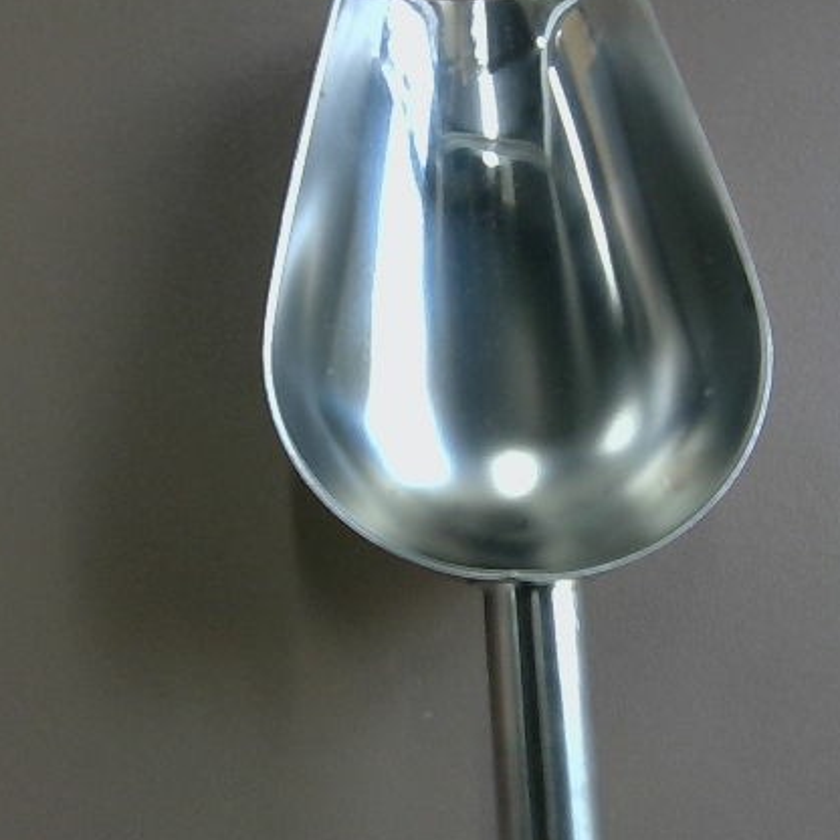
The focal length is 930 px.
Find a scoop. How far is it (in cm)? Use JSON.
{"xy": [517, 334], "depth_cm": 20.3}
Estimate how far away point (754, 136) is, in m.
0.230
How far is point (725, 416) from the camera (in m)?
0.183
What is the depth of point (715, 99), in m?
0.231
